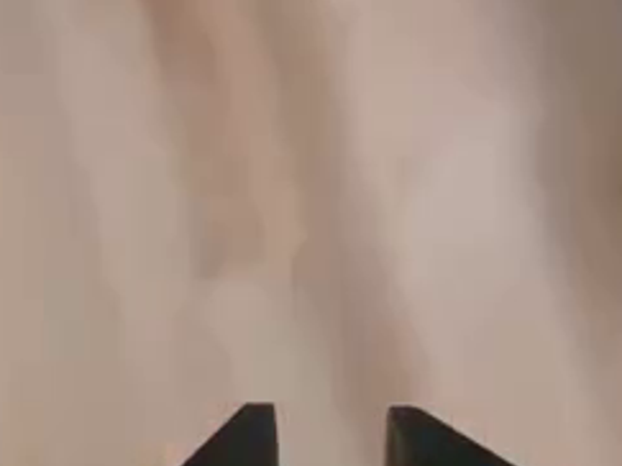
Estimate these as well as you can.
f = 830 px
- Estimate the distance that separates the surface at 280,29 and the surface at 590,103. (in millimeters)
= 145
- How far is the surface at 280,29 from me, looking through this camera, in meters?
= 0.391
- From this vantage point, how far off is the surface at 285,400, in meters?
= 0.365
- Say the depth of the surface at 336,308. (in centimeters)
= 37.2
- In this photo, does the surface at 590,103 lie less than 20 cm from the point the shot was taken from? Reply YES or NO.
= NO
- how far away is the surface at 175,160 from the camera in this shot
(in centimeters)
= 38.0
